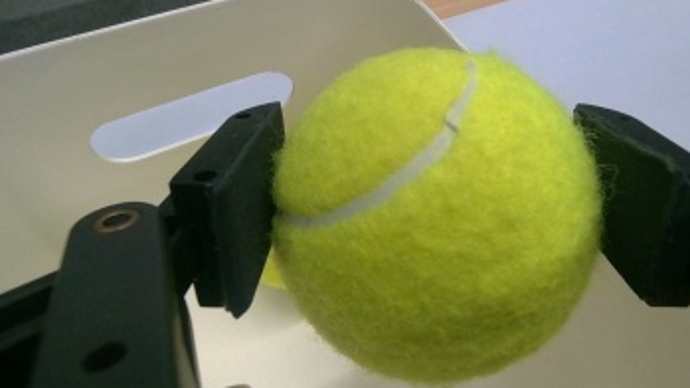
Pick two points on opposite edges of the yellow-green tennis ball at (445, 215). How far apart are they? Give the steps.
True span ≈ 6.6 cm
Edge pixels: (279, 215), (600, 215)
Span in the image = 600 - 279 = 321 px
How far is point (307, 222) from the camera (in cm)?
8.6
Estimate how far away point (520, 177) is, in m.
0.07
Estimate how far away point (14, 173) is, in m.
0.15
